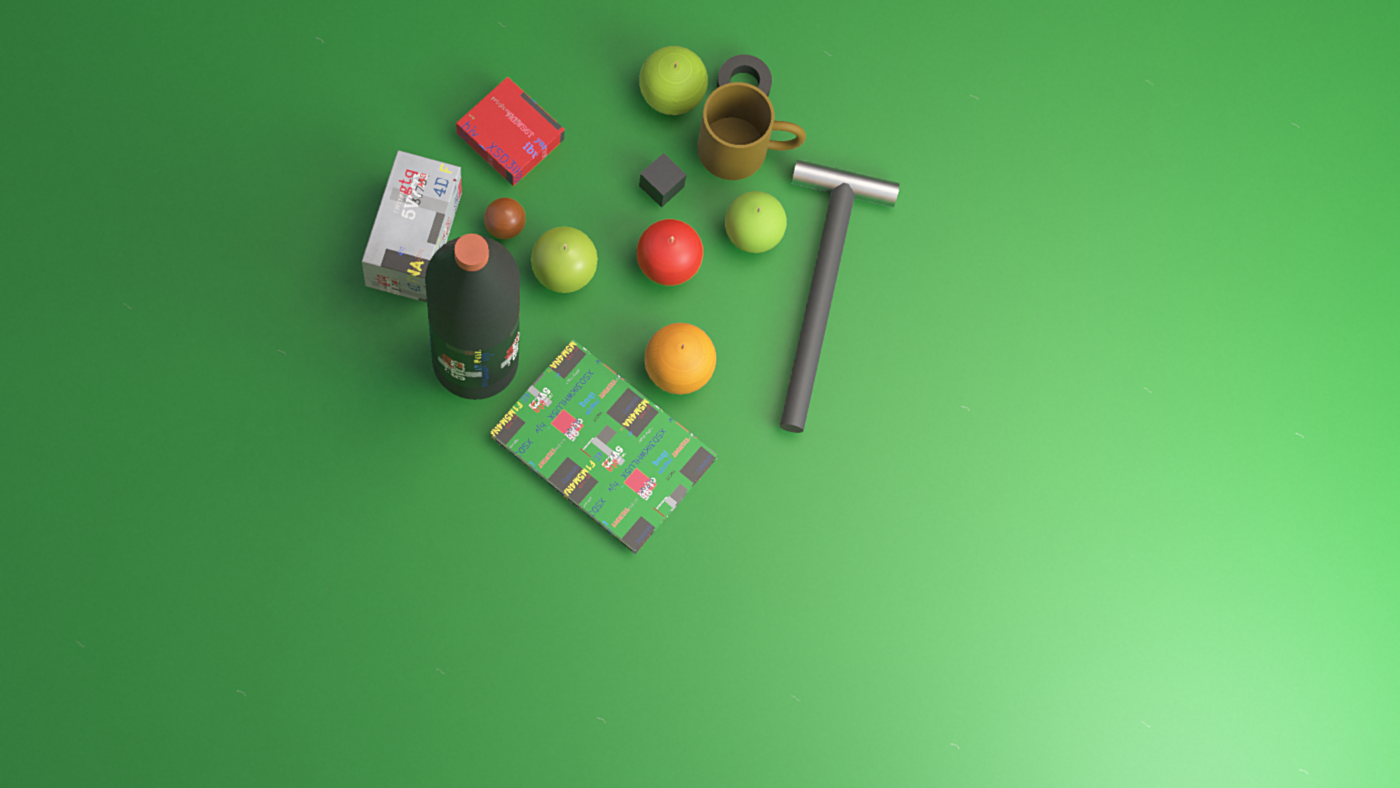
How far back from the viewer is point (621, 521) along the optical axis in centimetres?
247.2

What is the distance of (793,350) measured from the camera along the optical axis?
100.64 inches

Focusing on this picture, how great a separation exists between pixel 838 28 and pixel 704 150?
0.725 ft

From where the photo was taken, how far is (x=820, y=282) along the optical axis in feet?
8.380

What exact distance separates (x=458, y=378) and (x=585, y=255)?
0.183 meters

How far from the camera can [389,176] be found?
2504mm

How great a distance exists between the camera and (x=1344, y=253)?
2.635 m

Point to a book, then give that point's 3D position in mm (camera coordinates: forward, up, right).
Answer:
[603,446], at (2494, -53, -97)

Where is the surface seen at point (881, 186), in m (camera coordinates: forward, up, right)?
(2.590, 0.216, 0.189)

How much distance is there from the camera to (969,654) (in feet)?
8.115

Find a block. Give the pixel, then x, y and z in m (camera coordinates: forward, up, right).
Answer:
(662,180), at (2.566, 0.220, -0.039)

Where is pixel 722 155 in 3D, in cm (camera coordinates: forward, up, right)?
(255.3, 24.5, 2.3)

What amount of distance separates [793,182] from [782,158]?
0.037m

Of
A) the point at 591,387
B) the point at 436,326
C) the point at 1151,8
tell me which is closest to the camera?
the point at 436,326

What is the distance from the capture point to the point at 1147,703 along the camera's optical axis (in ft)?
8.110

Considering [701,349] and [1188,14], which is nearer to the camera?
[701,349]

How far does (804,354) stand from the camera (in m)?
2.529

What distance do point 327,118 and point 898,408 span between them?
666 mm

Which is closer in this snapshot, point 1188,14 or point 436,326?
point 436,326
